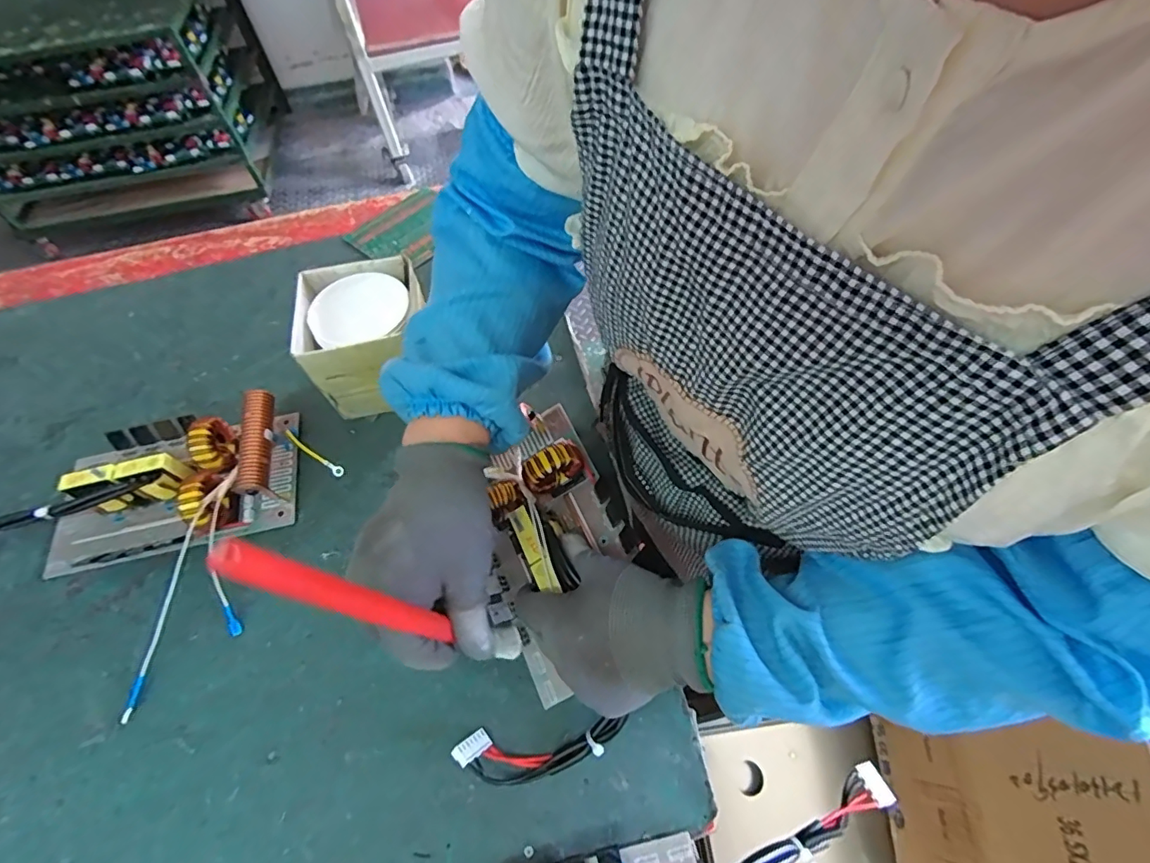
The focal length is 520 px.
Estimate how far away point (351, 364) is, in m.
0.477
